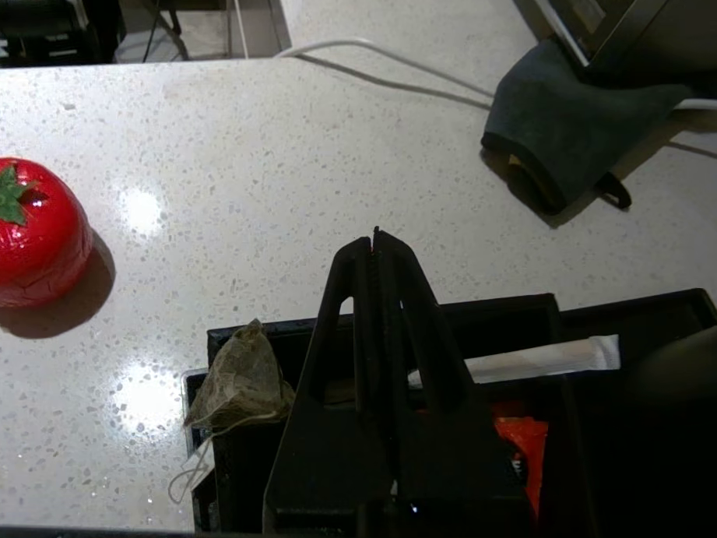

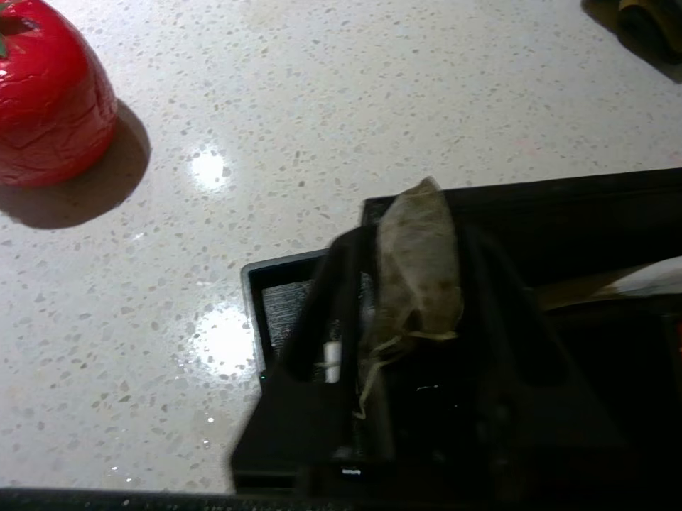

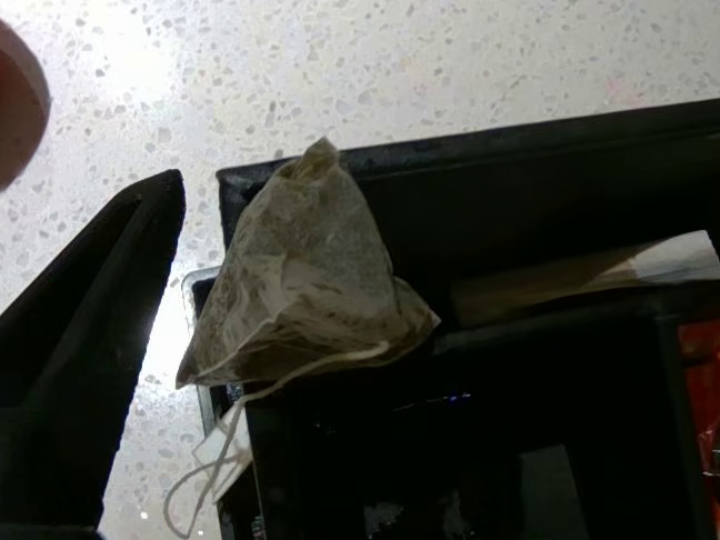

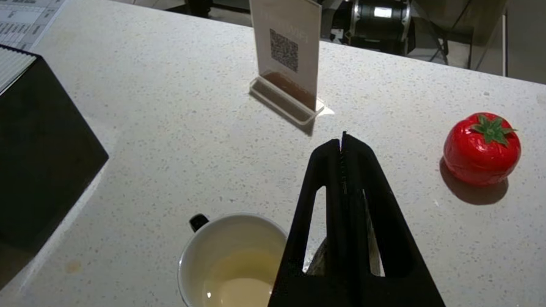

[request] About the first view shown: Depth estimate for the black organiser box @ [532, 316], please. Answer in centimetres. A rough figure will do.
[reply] about 24 centimeters
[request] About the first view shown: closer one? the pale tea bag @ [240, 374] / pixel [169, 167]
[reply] the pale tea bag @ [240, 374]
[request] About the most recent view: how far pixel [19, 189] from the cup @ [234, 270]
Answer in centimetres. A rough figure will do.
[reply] about 21 centimeters
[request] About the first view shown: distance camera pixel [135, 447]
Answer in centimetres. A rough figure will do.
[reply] about 26 centimeters
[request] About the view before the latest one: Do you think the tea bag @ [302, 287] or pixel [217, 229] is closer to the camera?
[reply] the tea bag @ [302, 287]
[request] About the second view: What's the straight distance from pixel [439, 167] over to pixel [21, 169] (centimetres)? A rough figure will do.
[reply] about 19 centimeters
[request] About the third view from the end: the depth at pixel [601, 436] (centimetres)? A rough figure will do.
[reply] about 7 centimeters
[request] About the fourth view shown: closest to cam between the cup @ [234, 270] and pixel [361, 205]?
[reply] pixel [361, 205]
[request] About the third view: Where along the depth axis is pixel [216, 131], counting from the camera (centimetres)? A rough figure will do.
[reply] about 24 centimeters
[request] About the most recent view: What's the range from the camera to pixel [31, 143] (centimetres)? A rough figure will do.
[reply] about 38 centimeters
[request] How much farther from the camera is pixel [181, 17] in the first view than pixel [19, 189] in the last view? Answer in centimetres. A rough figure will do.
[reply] 108 centimeters
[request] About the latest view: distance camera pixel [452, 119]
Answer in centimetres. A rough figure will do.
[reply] about 49 centimeters
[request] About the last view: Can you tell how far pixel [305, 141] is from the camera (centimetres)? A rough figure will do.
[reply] about 49 centimeters
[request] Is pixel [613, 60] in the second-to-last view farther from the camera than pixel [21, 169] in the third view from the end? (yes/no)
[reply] yes
